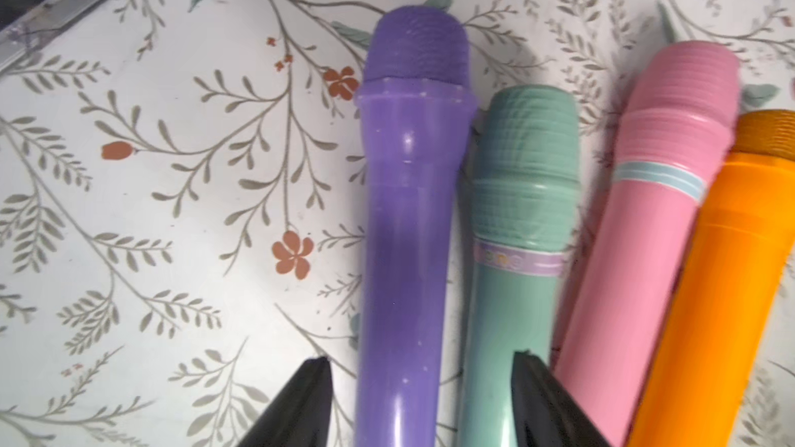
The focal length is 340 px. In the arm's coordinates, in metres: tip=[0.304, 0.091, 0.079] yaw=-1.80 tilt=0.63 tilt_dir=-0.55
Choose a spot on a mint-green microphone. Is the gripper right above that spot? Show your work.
Mint-green microphone: pixel (527, 158)
Spot straight below the gripper: (400, 341)
Error right in the image ≈ 0.049 m
Error up in the image ≈ 0.063 m
Image right, in the arm's axes = (cos(yaw), sin(yaw)) = (cos(-1.80), sin(-1.80)) = (-0.227, -0.974)
Image up, in the arm's axes = (-sin(yaw), cos(yaw)) = (0.974, -0.227)
Move = error right × image right + error up × image up = 0.049 × (-0.227, -0.974) + 0.063 × (0.974, -0.227) = (0.050, -0.062) m
Goal = tip + move = (0.304, 0.091) + (0.050, -0.062) = (0.354, 0.029) m
Length of the move = √(0.050² + (-0.062)²) = 0.080 m
Lined up (within 0.02 m)? 0.080 ≥ 0.02, so no
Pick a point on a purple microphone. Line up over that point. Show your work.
Purple microphone: pixel (416, 101)
Spot straight below the gripper: (400, 341)
Error right in the image ≈ 0.002 m
Error up in the image ≈ 0.079 m
Image right, in the arm's axes = (cos(yaw), sin(yaw)) = (cos(-1.80), sin(-1.80)) = (-0.227, -0.974)
Image up, in the arm's axes = (-sin(yaw), cos(yaw)) = (0.974, -0.227)
Move = error right × image right + error up × image up = 0.002 × (-0.227, -0.974) + 0.079 × (0.974, -0.227) = (0.076, -0.020) m
Goal = tip + move = (0.304, 0.091) + (0.076, -0.020) = (0.380, 0.071) m
Length of the move = √(0.076² + (-0.020)²) = 0.079 m
Lined up to begin with (within 0.02 m)? 0.079 ≥ 0.02, so no
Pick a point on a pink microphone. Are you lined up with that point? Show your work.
Pink microphone: pixel (673, 143)
Spot straight below the gripper: (400, 341)
Error right in the image ≈ 0.124 m
Error up in the image ≈ 0.073 m
Image right, in the arm's axes = (cos(yaw), sin(yaw)) = (cos(-1.80), sin(-1.80)) = (-0.227, -0.974)
Image up, in the arm's axes = (-sin(yaw), cos(yaw)) = (0.974, -0.227)
Move = error right × image right + error up × image up = 0.124 × (-0.227, -0.974) + 0.073 × (0.974, -0.227) = (0.043, -0.137) m
Goal = tip + move = (0.304, 0.091) + (0.043, -0.137) = (0.347, -0.046) m
Length of the move = √(0.043² + (-0.137)²) = 0.144 m
Lined up (within 0.02 m)? 0.144 ≥ 0.02, so no
